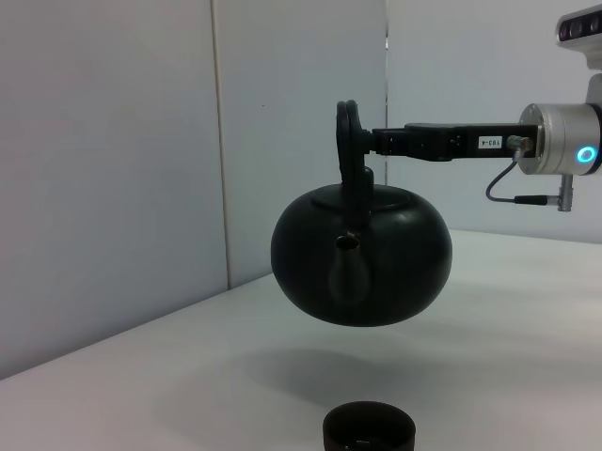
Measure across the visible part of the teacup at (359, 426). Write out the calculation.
True size ≈ 5.1 cm
Edge pixels: (323, 426), (415, 426)
Size in the image = 415 - 323 = 92 px
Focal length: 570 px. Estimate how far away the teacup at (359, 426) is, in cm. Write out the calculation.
Distance = focal length · true size / size in the image = 570 · 5.1 / 92 = 31.6 cm
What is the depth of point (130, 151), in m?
0.534
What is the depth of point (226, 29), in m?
0.612
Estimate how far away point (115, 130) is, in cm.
51.8
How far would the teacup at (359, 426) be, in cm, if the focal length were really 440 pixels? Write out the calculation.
Distance = focal length · true size / size in the image = 440 · 5.1 / 92 = 24.4 cm
